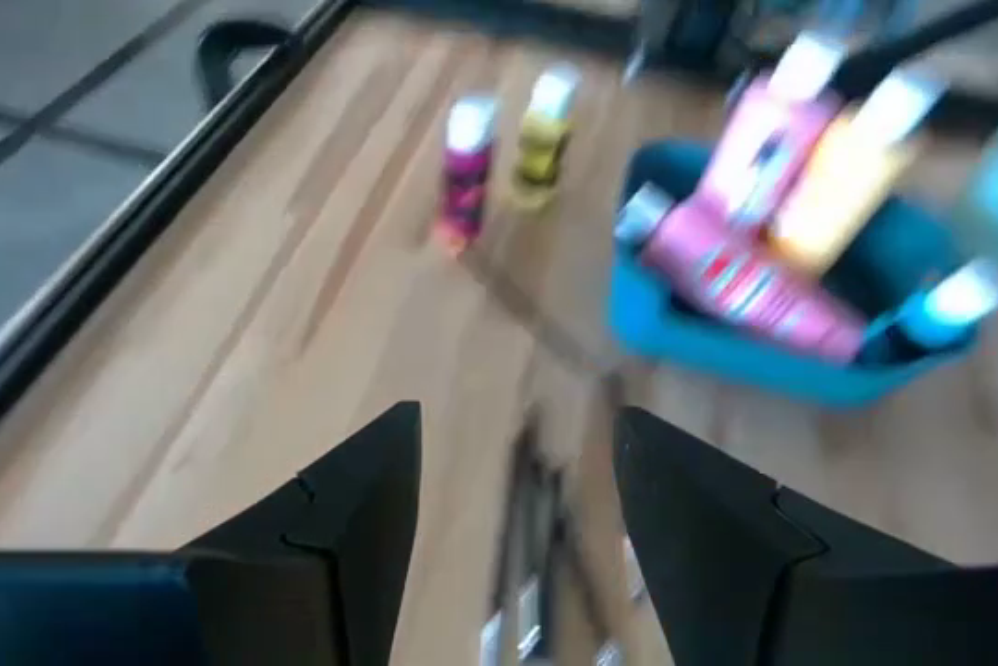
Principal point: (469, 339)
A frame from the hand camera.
Prompt: Compute the position of the dark handle relative to the camera in cm. Axis convention: x right, y down, z forward.
Response: (-20.6, -26.8, 52.8)

